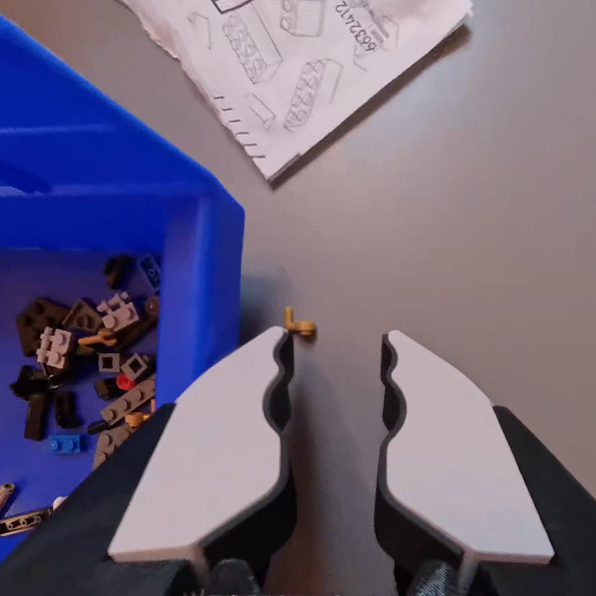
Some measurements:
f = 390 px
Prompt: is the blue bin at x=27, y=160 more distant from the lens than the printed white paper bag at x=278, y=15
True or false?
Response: false

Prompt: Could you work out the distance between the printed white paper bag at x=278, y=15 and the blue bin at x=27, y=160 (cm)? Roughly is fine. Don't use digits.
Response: eleven centimetres

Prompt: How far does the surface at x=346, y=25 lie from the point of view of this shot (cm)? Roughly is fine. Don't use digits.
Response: seventeen centimetres

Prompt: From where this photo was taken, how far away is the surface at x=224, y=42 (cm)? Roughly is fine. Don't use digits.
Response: eighteen centimetres

